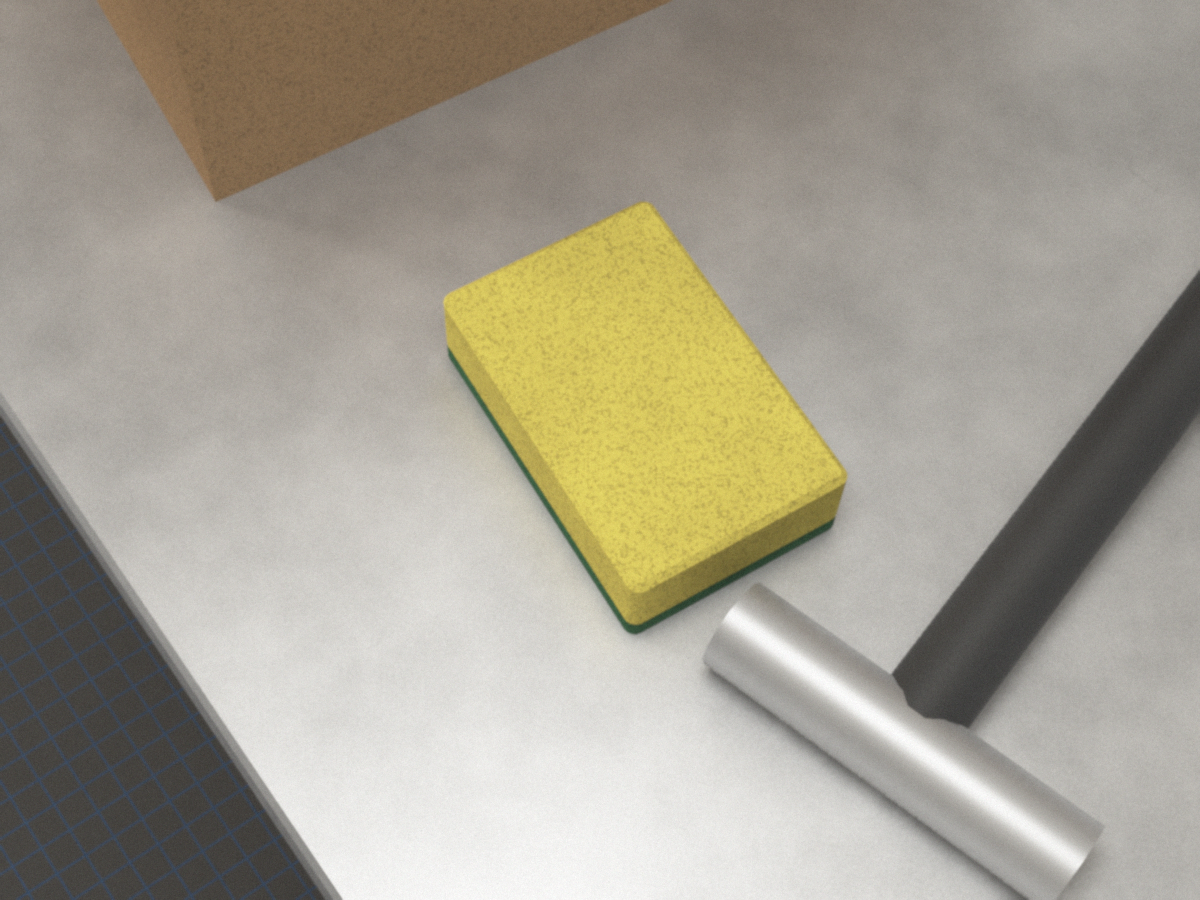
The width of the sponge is 0.075 m.
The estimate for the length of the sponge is 0.111 m.
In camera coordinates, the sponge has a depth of 0.546 m.
